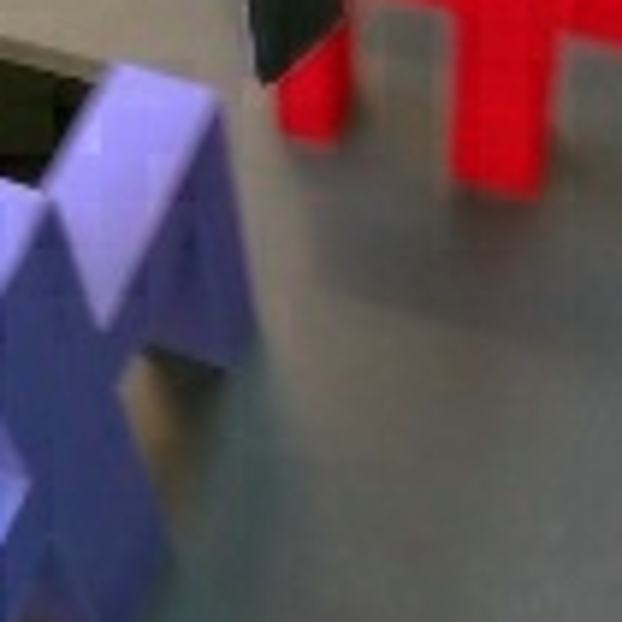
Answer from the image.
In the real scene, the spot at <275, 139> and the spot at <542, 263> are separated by 10.0 cm, point to point.
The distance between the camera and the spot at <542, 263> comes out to 29.6 cm.
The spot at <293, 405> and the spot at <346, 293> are 3.6 cm apart.
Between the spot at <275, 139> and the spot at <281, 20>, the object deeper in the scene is the spot at <275, 139>.
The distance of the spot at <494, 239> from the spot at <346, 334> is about 5.6 cm.
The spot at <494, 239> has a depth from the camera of 30.2 cm.
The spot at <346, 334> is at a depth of 28.8 cm.
